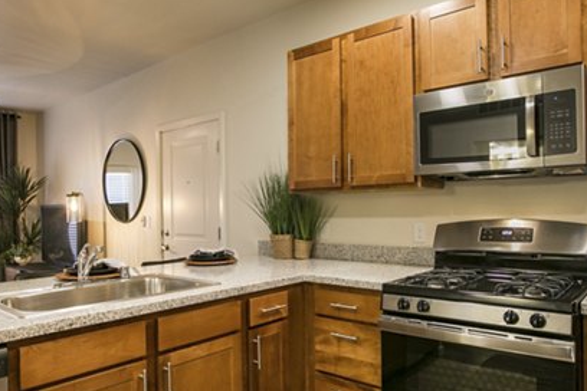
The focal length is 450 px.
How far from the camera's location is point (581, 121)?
1.75 m

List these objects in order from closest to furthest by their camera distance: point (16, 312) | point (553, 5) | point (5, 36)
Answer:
1. point (16, 312)
2. point (553, 5)
3. point (5, 36)

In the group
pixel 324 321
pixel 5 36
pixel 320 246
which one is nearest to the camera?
pixel 324 321

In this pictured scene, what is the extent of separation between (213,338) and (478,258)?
136 cm

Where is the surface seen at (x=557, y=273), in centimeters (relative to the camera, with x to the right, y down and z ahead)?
(121, 36, 197)

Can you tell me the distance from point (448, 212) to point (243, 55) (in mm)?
2076

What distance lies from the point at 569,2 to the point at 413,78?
0.74 metres

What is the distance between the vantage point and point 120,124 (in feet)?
16.2

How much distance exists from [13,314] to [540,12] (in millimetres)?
2373

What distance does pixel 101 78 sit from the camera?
4894mm

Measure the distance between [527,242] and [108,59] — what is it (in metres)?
3.90

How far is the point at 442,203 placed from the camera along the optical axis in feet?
8.16

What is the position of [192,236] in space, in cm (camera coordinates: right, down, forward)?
(-90, 37, 405)

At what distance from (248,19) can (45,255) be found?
168 inches

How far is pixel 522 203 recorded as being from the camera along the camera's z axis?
2200mm

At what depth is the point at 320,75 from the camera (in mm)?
2743

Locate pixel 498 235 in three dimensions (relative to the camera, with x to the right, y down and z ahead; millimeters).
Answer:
(1037, 200, 2195)

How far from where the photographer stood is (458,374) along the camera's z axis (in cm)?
174

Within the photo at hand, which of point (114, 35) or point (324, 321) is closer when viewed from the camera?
point (324, 321)

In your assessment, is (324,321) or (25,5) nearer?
(324,321)

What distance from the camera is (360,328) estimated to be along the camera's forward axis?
2130 millimetres

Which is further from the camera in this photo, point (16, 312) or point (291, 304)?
point (291, 304)

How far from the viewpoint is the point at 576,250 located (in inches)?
76.9
